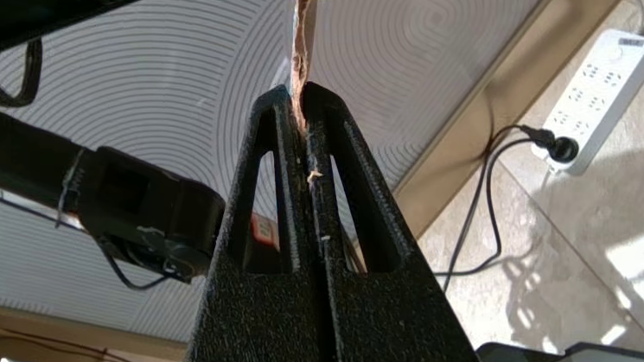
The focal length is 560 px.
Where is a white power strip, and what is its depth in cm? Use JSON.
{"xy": [622, 57], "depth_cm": 85.3}
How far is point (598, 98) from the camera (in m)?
0.866
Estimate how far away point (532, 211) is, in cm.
94.5
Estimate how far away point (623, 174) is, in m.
0.823
